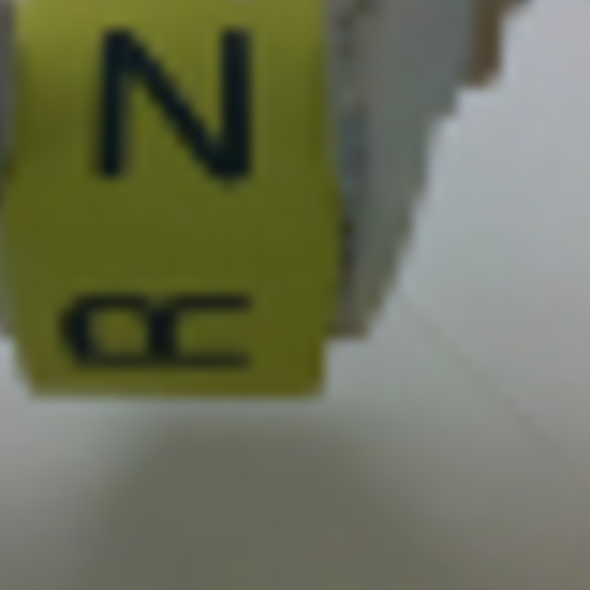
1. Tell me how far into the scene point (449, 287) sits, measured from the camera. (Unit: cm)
Estimated at 25.0 centimeters.
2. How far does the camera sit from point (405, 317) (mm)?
247 millimeters.
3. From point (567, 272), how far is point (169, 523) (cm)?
That's roughly 7.7 centimeters.
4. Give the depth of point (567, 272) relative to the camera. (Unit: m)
It's roughly 0.252 meters from the lens.
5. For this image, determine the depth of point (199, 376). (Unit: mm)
Somewhere near 191 millimeters.
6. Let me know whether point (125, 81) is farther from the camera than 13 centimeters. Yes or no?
yes
